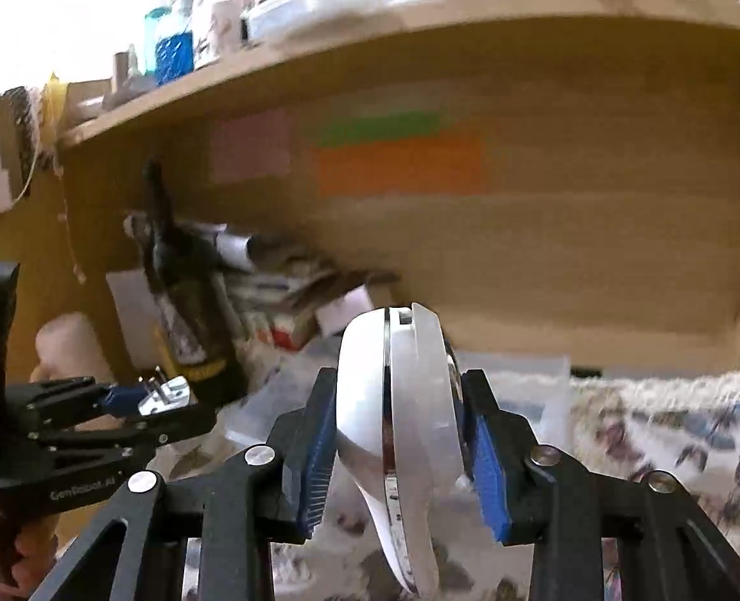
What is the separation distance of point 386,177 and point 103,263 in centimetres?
38.8

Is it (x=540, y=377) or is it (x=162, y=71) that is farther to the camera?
(x=540, y=377)

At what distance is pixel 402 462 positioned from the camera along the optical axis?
96mm

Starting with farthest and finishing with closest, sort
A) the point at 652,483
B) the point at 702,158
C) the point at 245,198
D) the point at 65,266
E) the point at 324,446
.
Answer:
the point at 245,198 → the point at 65,266 → the point at 702,158 → the point at 324,446 → the point at 652,483

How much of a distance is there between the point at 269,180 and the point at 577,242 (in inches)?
15.30

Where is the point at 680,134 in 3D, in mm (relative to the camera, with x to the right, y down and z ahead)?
(305, -164, 277)

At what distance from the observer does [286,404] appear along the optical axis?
1.165 ft

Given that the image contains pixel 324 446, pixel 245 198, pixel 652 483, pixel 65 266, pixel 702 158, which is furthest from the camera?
pixel 245 198

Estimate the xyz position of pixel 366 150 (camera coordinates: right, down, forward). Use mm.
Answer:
(-5, -171, 430)

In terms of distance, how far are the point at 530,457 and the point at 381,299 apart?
38.5 cm

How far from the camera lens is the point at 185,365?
0.41 meters

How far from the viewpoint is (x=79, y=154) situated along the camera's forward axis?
0.38m

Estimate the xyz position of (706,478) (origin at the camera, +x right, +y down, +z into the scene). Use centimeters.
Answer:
(28.2, 15.7, 21.9)

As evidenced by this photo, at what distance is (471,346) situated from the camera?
48.2cm

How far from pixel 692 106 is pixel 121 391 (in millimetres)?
532

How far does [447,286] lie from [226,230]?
0.854 feet

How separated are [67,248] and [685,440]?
71.8cm

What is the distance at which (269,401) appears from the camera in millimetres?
340

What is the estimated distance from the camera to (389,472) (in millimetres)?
97

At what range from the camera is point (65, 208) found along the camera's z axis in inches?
15.02

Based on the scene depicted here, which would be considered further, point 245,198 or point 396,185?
point 245,198

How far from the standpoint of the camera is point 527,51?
236mm

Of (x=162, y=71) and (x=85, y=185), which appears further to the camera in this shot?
(x=85, y=185)
